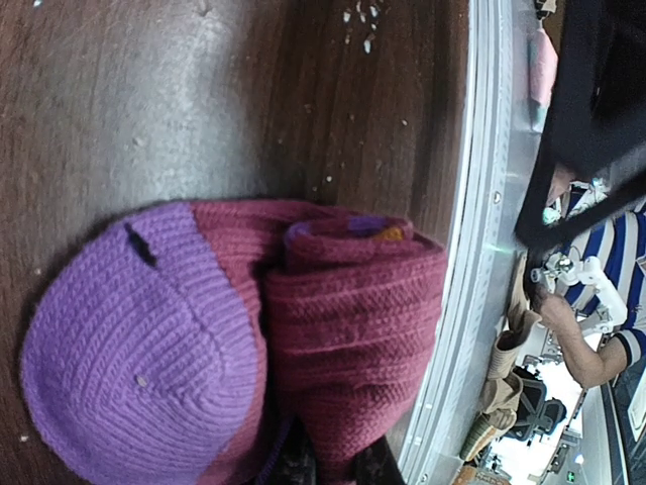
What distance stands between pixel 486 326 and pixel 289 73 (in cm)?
34.7

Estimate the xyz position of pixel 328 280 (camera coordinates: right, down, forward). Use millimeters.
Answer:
(-1, 5, 63)

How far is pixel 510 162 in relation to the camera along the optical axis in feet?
0.964

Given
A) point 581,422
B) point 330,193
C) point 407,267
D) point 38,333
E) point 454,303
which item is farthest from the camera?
point 581,422

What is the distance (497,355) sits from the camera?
435 millimetres

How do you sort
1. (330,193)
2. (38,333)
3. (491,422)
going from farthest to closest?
1. (491,422)
2. (330,193)
3. (38,333)

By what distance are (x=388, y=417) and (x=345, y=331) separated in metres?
0.024

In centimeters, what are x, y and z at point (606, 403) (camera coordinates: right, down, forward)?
(264.5, 145.5, 231.5)

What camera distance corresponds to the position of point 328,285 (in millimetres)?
63

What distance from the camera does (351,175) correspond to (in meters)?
0.102

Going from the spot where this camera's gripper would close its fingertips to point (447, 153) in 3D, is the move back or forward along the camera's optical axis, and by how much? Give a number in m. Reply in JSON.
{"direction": "forward", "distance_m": 0.070}

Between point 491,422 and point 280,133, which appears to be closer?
point 280,133

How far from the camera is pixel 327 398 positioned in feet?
0.224

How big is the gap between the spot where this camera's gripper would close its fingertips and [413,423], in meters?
0.151

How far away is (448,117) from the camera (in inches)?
6.25

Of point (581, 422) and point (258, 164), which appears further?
point (581, 422)

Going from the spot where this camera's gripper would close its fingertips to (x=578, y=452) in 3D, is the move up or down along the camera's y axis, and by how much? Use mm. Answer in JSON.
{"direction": "down", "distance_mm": 2053}

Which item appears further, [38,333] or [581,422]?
[581,422]

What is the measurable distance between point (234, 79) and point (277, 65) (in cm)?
1.3

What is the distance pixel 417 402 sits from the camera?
209 millimetres

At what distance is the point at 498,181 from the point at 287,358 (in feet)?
0.826

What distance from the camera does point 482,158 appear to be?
0.220 meters

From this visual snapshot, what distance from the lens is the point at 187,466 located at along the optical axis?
2.13 inches

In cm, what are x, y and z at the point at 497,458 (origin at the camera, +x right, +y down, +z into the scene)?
(170.7, 212.0, 278.7)

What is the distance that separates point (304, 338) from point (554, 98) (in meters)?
0.082

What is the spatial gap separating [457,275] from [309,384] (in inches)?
6.78

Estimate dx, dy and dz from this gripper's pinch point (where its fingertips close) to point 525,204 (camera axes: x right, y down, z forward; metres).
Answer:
(0.082, -0.073, 0.036)
